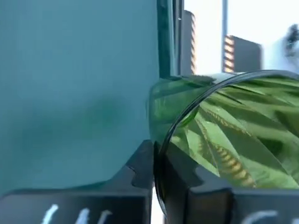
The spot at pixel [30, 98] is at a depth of 253mm.
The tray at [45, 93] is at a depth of 263mm.
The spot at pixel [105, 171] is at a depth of 307mm.
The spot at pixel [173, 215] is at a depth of 72mm.
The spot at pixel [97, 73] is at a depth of 301mm.
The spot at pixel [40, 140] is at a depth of 259mm.
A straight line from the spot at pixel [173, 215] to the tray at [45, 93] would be 250mm long.
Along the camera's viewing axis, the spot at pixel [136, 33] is 337mm out.
